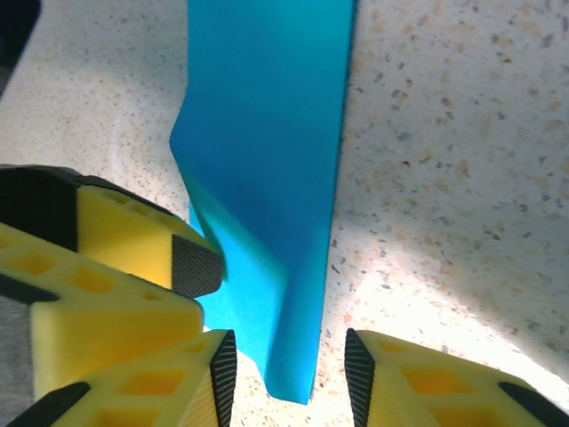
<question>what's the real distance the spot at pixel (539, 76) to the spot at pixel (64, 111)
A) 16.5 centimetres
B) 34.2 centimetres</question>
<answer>B)</answer>
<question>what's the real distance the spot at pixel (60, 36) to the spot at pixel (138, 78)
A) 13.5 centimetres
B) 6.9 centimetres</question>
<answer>A)</answer>
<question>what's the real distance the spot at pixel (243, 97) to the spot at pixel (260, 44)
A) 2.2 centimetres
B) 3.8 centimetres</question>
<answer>A)</answer>
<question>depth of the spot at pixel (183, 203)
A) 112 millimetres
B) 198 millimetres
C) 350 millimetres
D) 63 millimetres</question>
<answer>B)</answer>
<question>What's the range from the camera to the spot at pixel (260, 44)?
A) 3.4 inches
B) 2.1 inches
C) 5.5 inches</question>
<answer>C)</answer>
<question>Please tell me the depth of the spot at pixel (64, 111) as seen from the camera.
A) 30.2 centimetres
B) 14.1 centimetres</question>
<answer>A)</answer>
